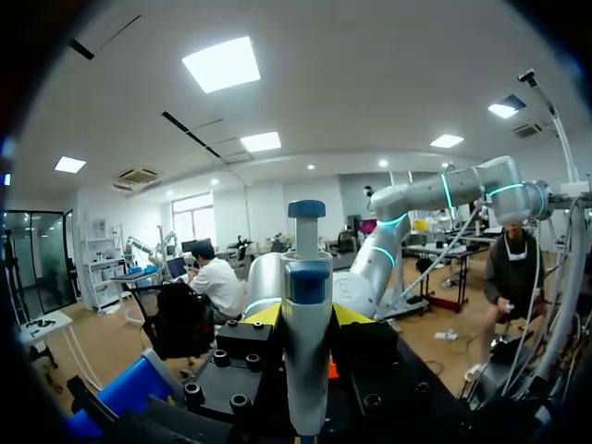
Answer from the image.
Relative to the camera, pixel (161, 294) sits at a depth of 0.93 metres.
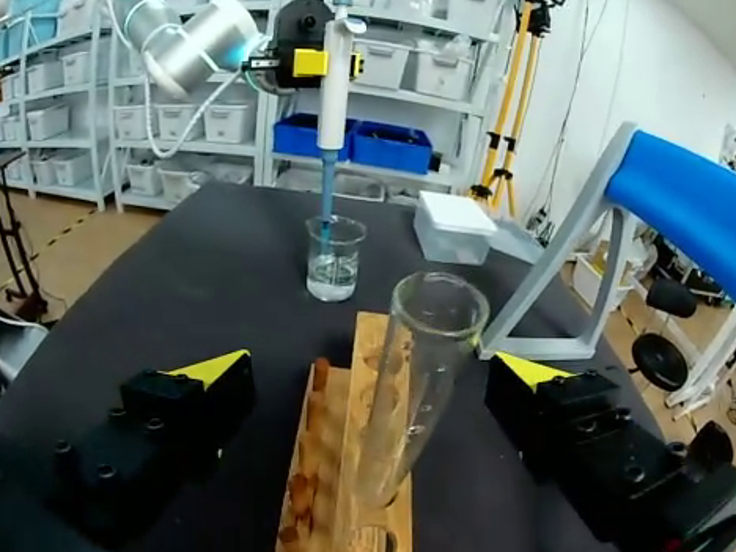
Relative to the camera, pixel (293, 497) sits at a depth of 0.15 metres.
